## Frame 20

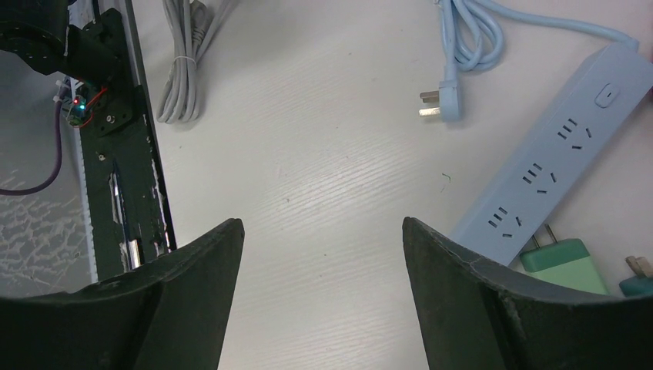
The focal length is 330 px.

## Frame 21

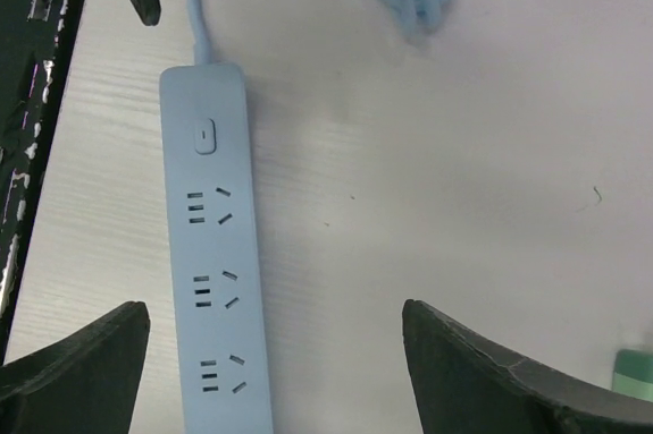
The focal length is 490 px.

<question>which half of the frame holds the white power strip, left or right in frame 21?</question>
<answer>left</answer>
